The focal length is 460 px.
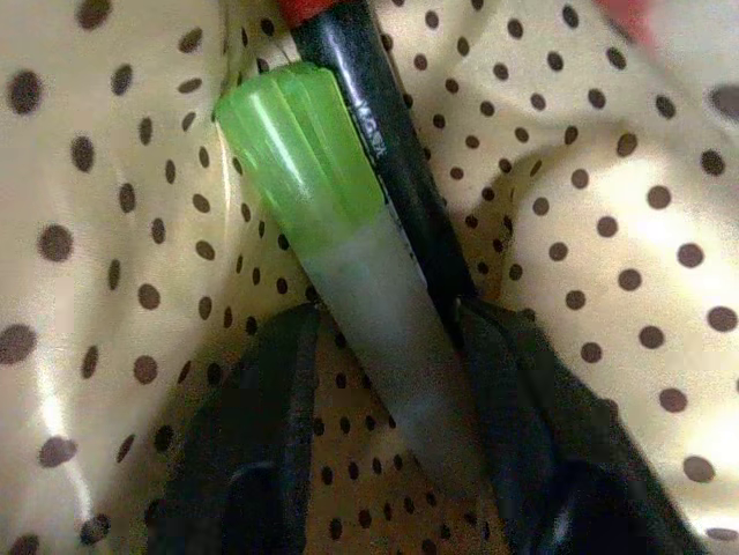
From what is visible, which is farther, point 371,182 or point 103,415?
point 371,182

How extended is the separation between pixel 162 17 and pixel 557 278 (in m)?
0.087

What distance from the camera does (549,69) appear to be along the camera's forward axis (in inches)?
3.77

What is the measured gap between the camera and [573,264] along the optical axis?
0.096 meters

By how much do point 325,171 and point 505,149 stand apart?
0.045m

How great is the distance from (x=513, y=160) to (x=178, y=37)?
0.073 meters

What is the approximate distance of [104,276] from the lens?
6.5 centimetres

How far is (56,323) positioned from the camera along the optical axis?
0.060 m

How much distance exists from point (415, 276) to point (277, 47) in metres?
0.057

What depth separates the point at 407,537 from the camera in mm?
112

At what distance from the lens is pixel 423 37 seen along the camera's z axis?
0.097 meters

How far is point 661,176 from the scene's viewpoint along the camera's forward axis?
8.5cm

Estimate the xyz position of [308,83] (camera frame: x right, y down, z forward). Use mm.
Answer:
(-10, -34, 81)

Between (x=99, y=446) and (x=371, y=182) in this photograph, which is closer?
(x=99, y=446)

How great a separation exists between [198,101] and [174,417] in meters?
0.055

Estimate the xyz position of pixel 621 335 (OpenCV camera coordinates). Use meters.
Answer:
(0.051, 0.012, 0.090)

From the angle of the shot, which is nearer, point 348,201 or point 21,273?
point 21,273

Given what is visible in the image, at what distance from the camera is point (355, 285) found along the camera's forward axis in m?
0.094

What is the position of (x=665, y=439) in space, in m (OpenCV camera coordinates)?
(0.058, 0.031, 0.086)

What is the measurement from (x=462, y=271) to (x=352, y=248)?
0.027m

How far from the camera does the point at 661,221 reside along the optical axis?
0.281 feet
